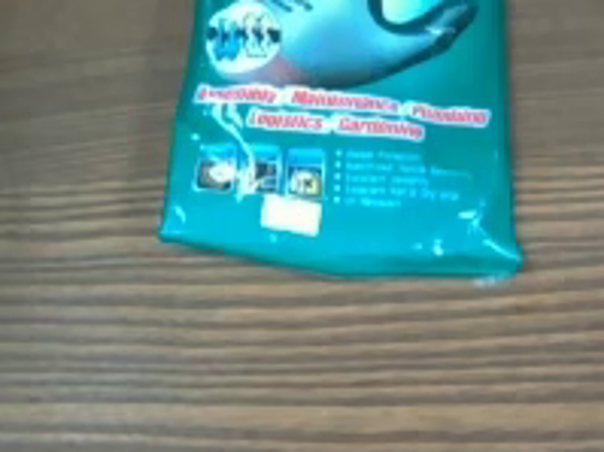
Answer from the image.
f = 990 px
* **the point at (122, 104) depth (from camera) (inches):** 16.0
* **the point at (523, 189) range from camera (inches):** 16.1
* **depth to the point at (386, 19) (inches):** 15.7
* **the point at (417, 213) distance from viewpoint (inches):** 15.0
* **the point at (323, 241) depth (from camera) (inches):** 14.9
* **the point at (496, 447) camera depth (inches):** 15.1
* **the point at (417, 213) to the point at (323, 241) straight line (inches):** 1.5
